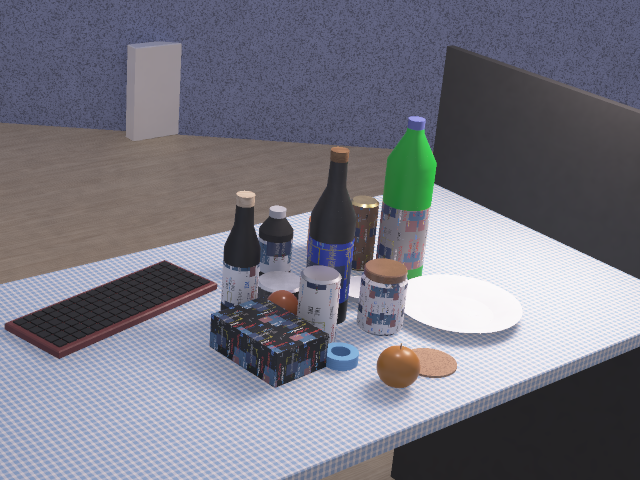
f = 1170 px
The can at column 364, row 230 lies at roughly 7.1 ft from the camera.
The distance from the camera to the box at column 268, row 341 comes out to 5.9 ft.
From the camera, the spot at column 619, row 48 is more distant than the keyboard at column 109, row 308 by 10.6 ft.
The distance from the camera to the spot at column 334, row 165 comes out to 6.2 ft.
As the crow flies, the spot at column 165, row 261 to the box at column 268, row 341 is 1.3 ft.
